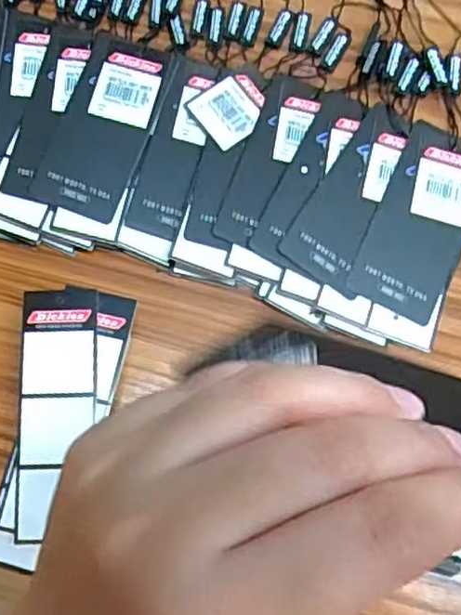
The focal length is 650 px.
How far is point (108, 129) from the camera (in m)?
0.36
